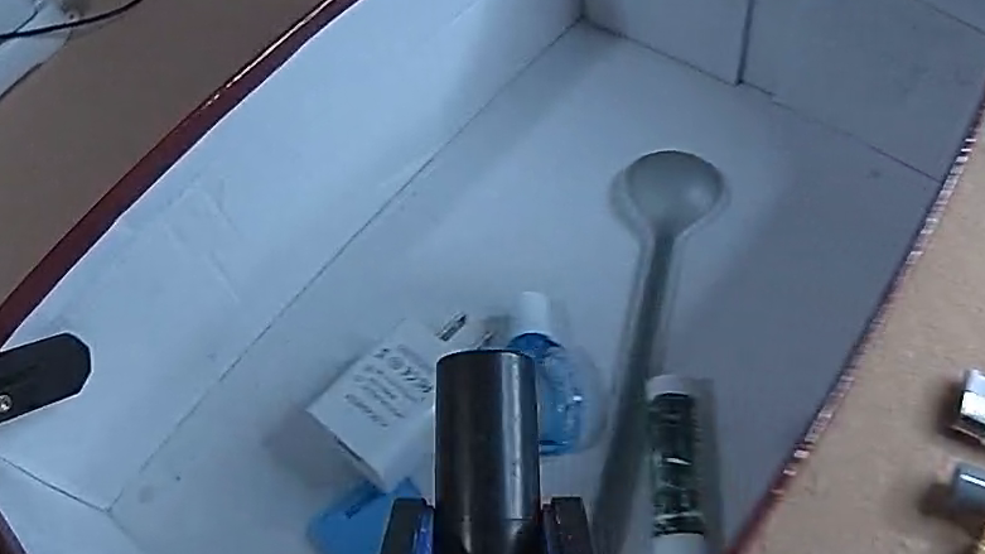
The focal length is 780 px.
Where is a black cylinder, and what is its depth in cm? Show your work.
Position in the image: (486, 505)
Edge pixels: (434, 517), (540, 514)
Size in pixels = sqrt((540 - 434)^2 + (517 - 514)^2) = 106 px
Actual size ≈ 1.6 cm
Distance from the camera = focal length * actual size / size in pixels = 780 * 1.6 / 106 = 11.8 cm
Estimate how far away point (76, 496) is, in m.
0.241
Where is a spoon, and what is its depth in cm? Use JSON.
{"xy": [653, 316], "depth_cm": 26.3}
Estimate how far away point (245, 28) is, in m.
0.389
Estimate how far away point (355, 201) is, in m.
0.290
